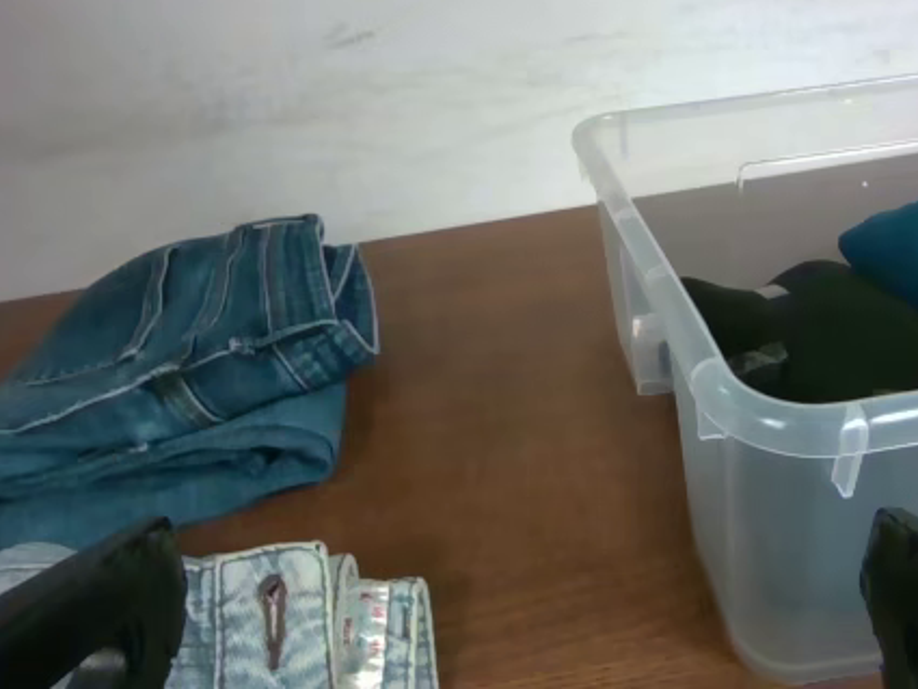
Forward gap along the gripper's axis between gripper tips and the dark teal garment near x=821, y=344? About 19.9 cm
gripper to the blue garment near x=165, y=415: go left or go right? Left
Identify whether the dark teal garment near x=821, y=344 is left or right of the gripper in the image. Right
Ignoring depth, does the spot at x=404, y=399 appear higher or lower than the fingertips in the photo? Higher
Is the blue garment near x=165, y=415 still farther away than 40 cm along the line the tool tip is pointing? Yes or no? No
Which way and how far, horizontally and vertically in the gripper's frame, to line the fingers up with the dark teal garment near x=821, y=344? 12.9 cm right / 8.1 cm down
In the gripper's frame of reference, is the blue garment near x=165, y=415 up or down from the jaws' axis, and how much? 12.8 cm down
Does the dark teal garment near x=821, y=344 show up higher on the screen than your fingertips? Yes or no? Yes
